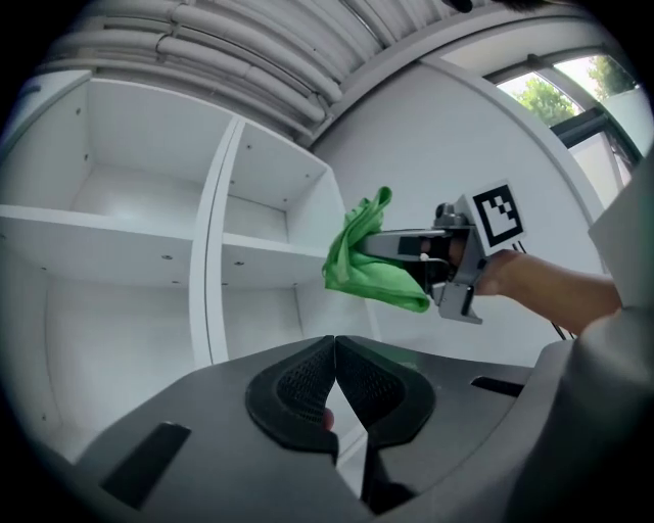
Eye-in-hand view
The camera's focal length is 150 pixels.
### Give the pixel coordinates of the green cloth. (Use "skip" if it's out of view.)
x=369, y=259

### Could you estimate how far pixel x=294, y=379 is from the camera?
6.4 centimetres.

